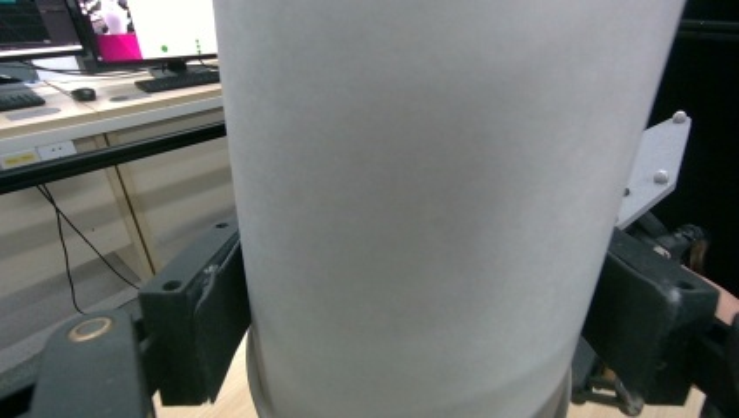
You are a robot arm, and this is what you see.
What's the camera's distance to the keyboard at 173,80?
Roughly 1.5 meters.
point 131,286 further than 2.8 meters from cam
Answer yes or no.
No.
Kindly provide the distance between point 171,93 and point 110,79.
Roughly 0.3 meters.
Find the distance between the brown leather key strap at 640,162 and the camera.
No brown leather key strap visible.
